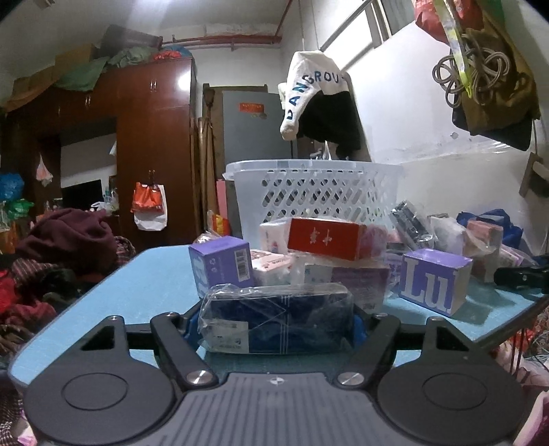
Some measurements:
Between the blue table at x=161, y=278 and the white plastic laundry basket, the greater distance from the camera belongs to the white plastic laundry basket.
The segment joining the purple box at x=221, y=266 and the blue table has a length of 12.6 centimeters.
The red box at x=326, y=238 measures 2.4 centimeters across.
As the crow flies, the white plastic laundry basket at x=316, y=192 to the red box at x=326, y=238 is 19.7 centimeters.
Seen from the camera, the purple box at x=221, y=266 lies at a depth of 18.6 centimeters.
